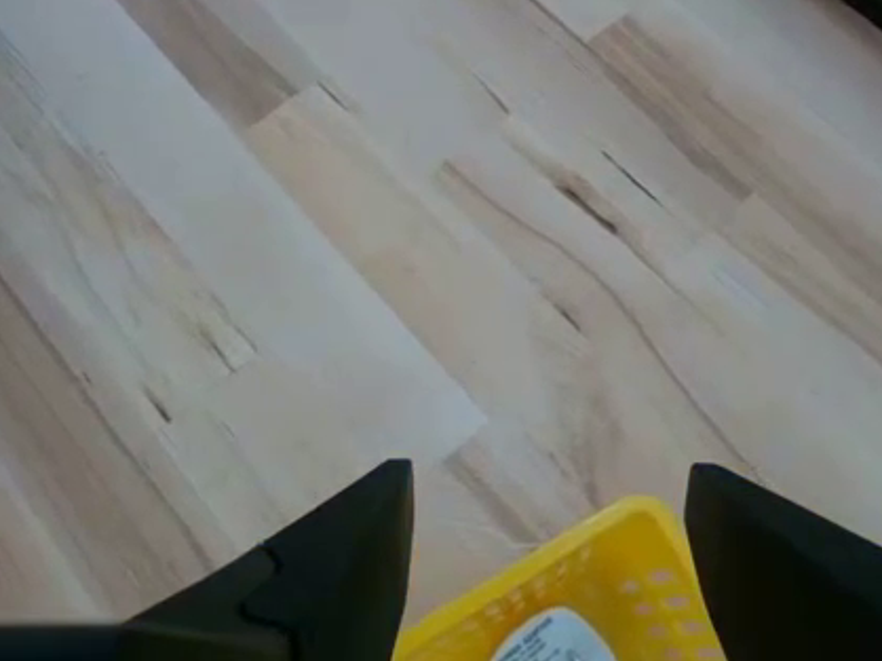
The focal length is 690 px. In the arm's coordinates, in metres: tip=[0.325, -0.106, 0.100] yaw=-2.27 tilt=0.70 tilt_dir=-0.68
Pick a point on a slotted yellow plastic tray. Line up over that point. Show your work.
Slotted yellow plastic tray: pixel (640, 545)
Going straight down, the gripper lands at: (526, 553)
Gap right in the picture: about 0.027 m
Gap up in the picture: about -0.002 m
Picture right, in the arm's axes = (cos(yaw), sin(yaw)) = (cos(-2.27), sin(-2.27)) = (-0.644, -0.765)
Picture up, in the arm's axes = (-sin(yaw), cos(yaw)) = (0.765, -0.644)
Move = gap right * picture right + gap up * picture up = 0.027 * (-0.644, -0.765) + (-0.002) * (0.765, -0.644) = (-0.019, -0.019) m
Target = tip + move = (0.325, -0.106) + (-0.019, -0.019) = (0.306, -0.125) m
Length of the move = sqrt((-0.019)^2 + (-0.019)^2) = 0.027 m
Lined up to begin with (within 0.02 m)? 0.027 >= 0.02, so no
